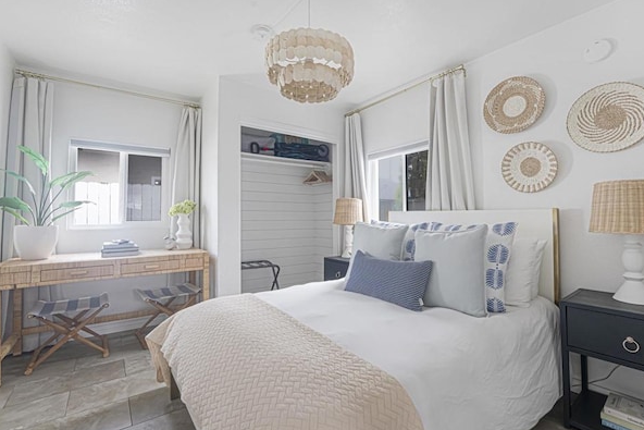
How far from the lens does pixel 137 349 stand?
2.89 m

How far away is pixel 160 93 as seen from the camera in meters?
3.56

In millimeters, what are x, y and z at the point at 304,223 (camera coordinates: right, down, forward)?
(-266, 134, 4732)

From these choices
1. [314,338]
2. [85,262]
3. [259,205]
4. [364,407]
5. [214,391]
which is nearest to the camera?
[364,407]

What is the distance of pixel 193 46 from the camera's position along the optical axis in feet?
8.59

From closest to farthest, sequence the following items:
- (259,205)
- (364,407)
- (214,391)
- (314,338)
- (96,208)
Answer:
1. (364,407)
2. (214,391)
3. (314,338)
4. (96,208)
5. (259,205)

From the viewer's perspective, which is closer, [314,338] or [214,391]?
[214,391]

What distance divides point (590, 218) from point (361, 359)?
179 cm

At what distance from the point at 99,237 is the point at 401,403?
3444mm

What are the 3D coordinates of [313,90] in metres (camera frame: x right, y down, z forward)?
(-0.05, -0.73, 1.88)

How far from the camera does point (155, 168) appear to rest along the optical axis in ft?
12.0

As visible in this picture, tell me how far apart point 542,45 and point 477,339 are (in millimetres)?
2253

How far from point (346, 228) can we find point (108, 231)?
2585mm

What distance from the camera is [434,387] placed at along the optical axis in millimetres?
1153

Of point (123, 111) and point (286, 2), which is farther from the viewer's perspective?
point (123, 111)

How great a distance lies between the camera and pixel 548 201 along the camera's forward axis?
2279mm

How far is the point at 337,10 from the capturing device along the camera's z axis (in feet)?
7.02

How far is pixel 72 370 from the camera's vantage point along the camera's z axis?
2.51 meters

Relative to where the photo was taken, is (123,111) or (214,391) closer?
(214,391)

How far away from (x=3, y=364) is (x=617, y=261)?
465 cm

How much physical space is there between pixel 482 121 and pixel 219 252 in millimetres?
2709

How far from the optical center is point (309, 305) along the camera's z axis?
188 cm

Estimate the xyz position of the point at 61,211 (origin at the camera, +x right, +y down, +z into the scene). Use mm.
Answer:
(-2539, -29, 3128)
